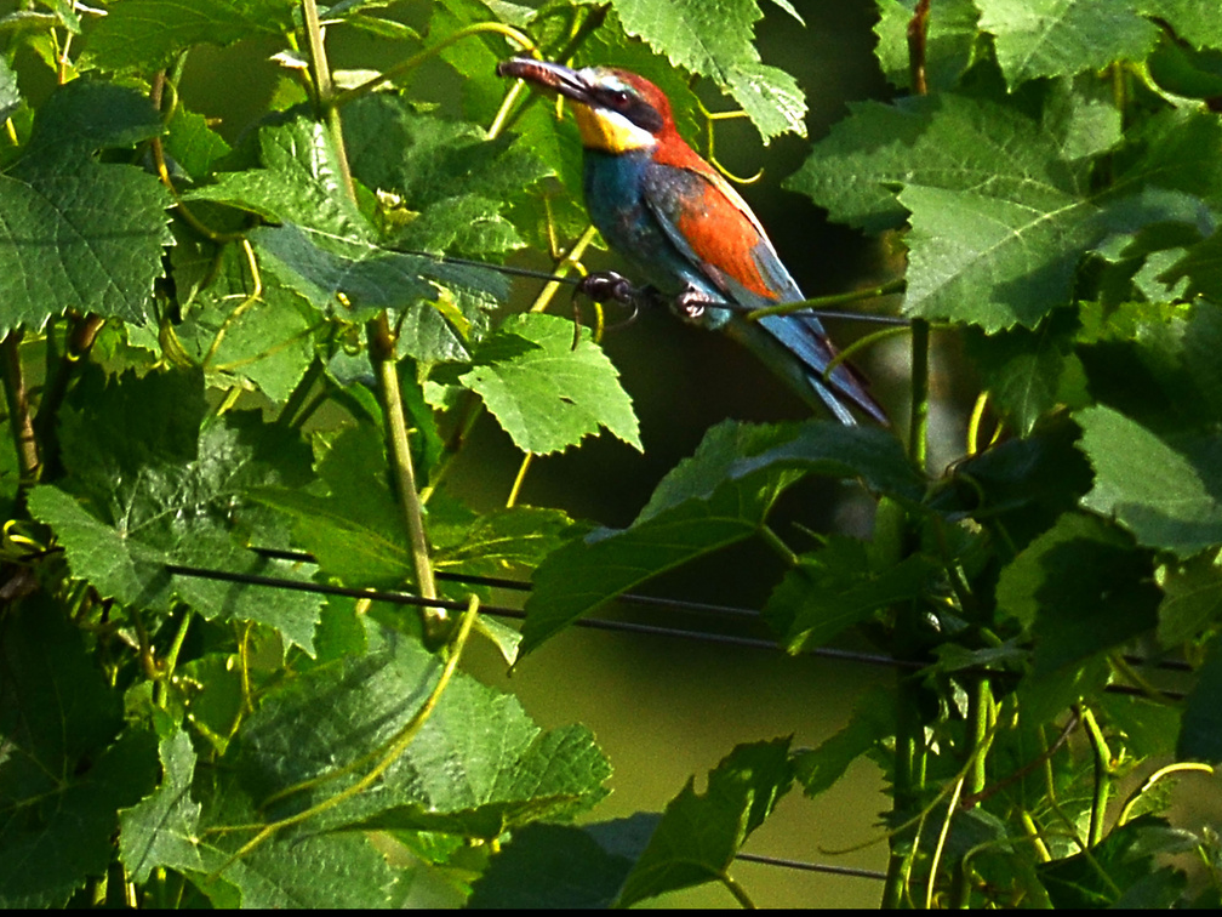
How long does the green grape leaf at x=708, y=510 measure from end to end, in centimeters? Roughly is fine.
My estimate is 18 centimeters.
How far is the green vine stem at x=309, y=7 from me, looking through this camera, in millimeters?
Somewhere near 1493 millimeters.
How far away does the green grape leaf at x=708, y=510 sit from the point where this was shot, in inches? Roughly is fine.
The camera is 52 inches from the green grape leaf at x=708, y=510.
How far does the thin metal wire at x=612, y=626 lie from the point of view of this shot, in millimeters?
Roughly 1369 millimeters from the viewpoint.
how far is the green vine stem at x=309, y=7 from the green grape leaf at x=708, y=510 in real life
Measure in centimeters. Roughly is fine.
They're about 37 centimeters apart.
